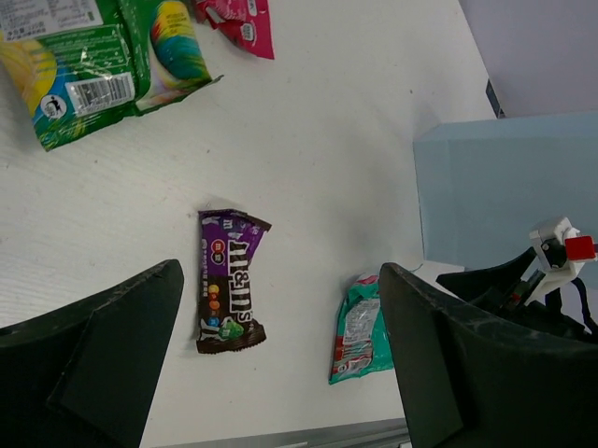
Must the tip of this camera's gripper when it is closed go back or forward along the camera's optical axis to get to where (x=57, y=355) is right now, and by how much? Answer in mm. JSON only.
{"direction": "back", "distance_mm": 77}

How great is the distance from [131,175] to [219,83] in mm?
108

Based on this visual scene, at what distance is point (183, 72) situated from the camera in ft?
0.813

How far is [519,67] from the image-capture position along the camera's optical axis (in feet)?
2.366

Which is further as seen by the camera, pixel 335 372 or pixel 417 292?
pixel 335 372

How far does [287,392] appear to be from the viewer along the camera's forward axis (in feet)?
1.351

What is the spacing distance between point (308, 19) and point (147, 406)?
1.228ft

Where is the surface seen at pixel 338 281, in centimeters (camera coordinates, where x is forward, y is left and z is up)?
(45.8, -5.8, -6.7)

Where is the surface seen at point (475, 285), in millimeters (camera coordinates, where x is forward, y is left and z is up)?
(440, -221, -70)

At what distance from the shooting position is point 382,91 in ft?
1.571

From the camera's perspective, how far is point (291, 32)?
35.4cm

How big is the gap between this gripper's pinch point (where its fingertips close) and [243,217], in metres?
0.161

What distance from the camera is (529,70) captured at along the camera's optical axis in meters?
0.719

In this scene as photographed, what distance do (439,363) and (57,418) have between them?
0.084m

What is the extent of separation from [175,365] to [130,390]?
0.716ft

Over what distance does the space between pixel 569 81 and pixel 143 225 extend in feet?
2.782

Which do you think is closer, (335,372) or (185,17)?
(185,17)

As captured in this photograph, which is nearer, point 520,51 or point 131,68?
point 131,68

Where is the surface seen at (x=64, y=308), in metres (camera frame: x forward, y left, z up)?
(0.093, 0.058, -0.021)

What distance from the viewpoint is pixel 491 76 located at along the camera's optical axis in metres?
0.763

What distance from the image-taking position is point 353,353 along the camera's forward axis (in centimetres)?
46.8

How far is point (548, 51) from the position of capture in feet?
2.188

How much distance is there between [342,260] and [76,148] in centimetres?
31.5

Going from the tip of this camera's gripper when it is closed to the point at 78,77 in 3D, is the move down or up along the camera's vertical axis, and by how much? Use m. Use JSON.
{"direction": "up", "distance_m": 0.099}

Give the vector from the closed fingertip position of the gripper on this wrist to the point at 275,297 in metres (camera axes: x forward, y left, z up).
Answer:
(0.231, 0.012, -0.055)

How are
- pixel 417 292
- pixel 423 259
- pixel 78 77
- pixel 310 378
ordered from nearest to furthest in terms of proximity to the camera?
pixel 417 292 → pixel 78 77 → pixel 310 378 → pixel 423 259

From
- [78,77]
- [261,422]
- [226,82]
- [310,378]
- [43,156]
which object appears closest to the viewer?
[78,77]
